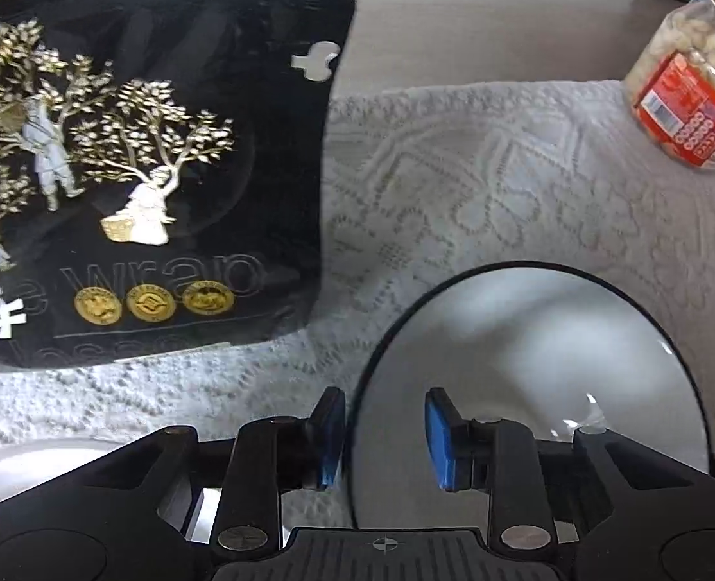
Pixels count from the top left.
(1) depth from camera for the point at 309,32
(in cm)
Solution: about 9.6 cm
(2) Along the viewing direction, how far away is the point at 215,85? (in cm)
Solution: about 10.4 cm
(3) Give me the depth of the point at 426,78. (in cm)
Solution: about 97.0 cm
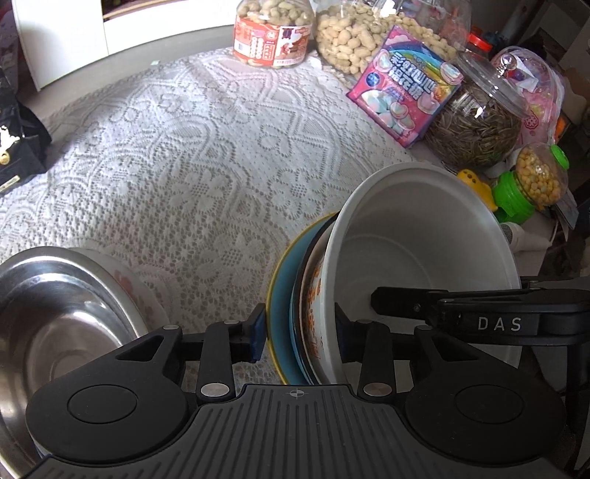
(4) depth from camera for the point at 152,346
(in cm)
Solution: about 8.1 cm
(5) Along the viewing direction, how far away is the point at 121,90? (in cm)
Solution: about 29.2 cm
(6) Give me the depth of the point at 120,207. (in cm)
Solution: about 22.3 cm
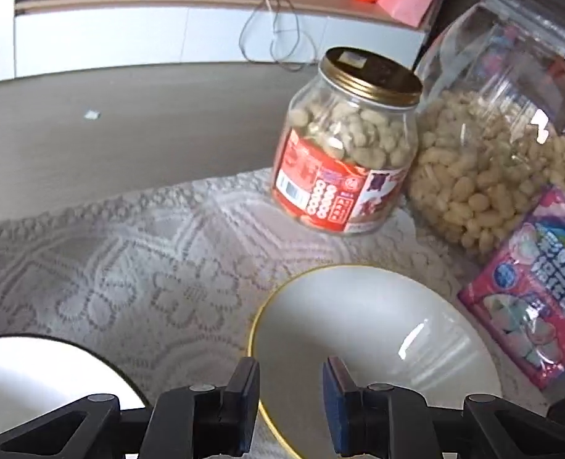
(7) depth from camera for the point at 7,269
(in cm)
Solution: about 29.8 cm
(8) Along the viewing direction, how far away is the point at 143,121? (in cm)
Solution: about 124.2 cm
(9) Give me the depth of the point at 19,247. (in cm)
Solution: about 31.6 cm
